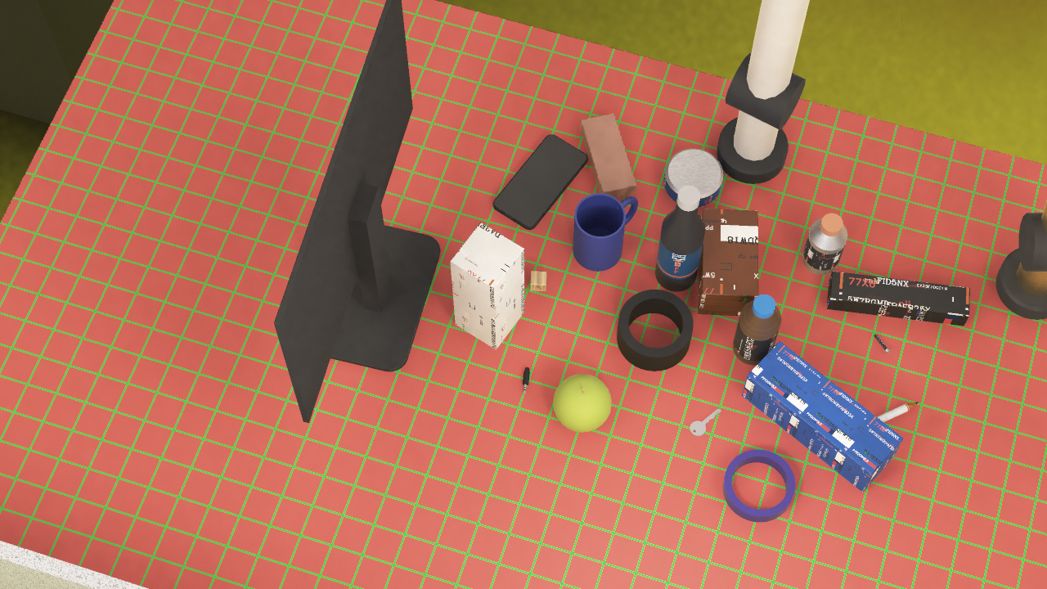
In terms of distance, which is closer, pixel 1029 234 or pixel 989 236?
pixel 1029 234

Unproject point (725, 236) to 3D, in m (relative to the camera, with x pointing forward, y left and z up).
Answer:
(2.535, -0.286, 0.082)

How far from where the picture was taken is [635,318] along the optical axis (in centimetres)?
255.0

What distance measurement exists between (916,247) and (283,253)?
0.92 m

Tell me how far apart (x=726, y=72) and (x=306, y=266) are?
1.66m

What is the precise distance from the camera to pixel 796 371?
243.8 cm

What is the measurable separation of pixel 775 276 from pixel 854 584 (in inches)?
18.22

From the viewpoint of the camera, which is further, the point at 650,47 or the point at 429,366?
the point at 650,47

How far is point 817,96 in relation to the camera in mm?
3580

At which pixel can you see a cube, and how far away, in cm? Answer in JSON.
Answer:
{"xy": [538, 281], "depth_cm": 255.4}

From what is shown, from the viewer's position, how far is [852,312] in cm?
255.6

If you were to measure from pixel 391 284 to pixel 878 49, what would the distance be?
147.7cm

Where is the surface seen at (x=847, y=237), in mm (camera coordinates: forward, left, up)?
(2523, -455, 80)

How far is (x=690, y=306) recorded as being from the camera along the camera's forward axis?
100.85 inches

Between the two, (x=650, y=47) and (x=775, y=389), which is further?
(x=650, y=47)

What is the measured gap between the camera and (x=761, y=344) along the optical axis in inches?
96.80

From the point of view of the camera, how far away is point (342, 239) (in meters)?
2.31

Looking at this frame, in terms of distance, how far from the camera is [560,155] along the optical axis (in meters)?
2.66

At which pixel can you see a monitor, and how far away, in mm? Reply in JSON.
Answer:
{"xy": [359, 238], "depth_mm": 2349}
